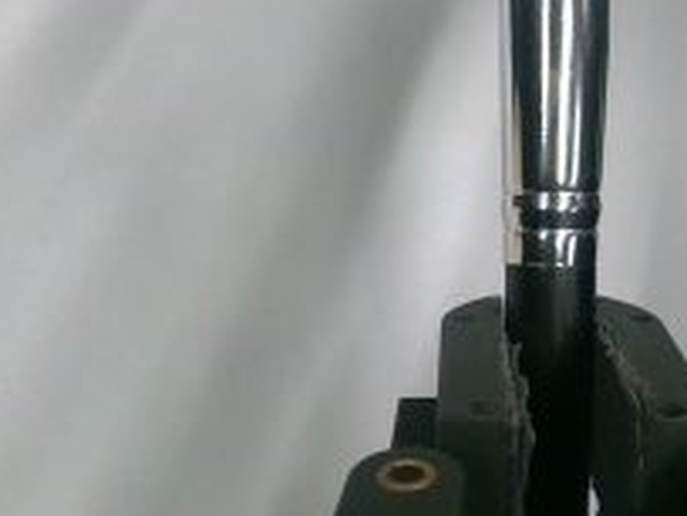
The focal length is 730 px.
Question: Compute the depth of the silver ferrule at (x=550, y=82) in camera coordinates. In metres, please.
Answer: Depth: 0.079 metres.

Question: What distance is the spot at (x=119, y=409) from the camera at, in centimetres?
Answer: Maybe 17.2 centimetres.

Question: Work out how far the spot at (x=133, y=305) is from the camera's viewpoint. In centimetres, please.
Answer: The camera is 18.5 centimetres from the spot at (x=133, y=305).

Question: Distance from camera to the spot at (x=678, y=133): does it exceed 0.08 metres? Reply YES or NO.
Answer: YES

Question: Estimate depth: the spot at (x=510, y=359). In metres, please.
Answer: 0.086 metres, roughly.

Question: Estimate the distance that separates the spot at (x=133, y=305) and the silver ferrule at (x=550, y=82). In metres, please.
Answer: Approximately 0.131 metres.

